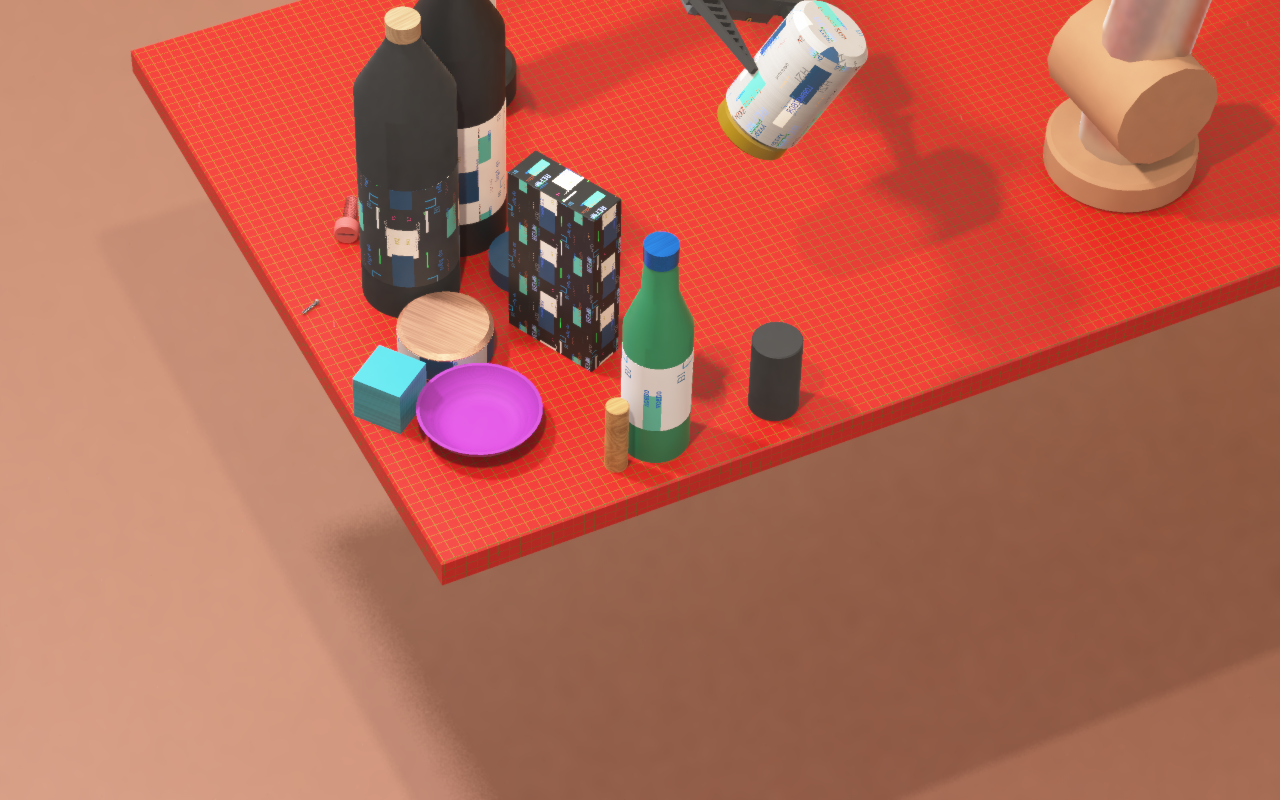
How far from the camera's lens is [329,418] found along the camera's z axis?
4267 millimetres

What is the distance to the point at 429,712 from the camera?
397.0cm

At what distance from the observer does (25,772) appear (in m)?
3.90

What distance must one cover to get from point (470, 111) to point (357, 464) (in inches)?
43.57

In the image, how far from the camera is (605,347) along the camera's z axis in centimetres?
320.1

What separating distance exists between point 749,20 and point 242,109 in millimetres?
595

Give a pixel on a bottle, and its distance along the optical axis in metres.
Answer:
(406, 169), 3.113 metres

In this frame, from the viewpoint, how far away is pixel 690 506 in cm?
418.5

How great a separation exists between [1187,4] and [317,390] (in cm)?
141.3

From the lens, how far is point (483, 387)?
3175 mm

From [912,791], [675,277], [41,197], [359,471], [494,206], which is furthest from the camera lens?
[41,197]

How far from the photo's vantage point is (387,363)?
10.305ft

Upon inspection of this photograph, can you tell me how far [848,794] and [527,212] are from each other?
3.355 feet

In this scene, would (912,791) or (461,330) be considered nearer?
(461,330)

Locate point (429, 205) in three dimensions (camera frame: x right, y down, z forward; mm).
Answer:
(-181, -167, 3150)

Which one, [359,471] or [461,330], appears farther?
[359,471]

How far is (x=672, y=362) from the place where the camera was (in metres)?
3.04

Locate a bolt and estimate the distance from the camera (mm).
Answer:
(348, 222), 3294 mm

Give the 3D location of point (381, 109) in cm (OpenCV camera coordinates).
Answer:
(-21.7, -24.4, 307.5)
